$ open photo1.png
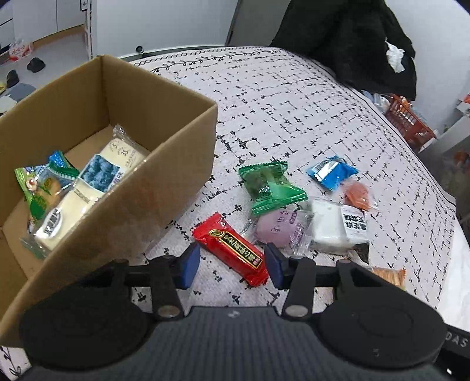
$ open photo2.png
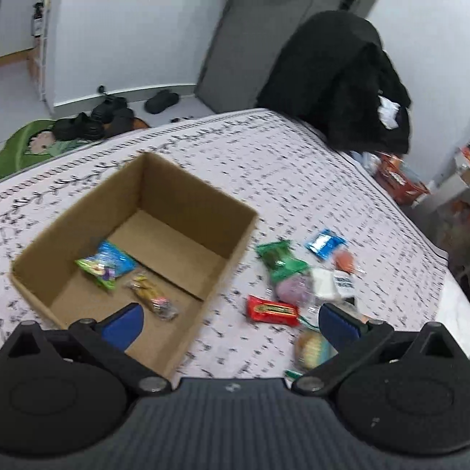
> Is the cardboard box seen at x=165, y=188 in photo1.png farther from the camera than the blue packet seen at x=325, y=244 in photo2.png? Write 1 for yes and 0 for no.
0
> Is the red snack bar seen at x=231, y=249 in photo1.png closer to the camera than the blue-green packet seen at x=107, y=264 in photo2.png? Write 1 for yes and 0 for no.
1
